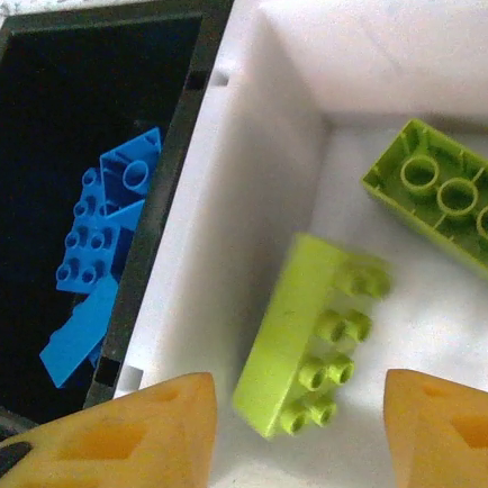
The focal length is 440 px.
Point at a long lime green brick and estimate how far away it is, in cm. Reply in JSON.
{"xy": [315, 324], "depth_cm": 12.6}
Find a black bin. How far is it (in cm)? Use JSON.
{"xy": [74, 82], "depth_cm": 20.5}
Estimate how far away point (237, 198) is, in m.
0.138
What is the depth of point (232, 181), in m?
0.133
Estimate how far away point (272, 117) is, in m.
0.149
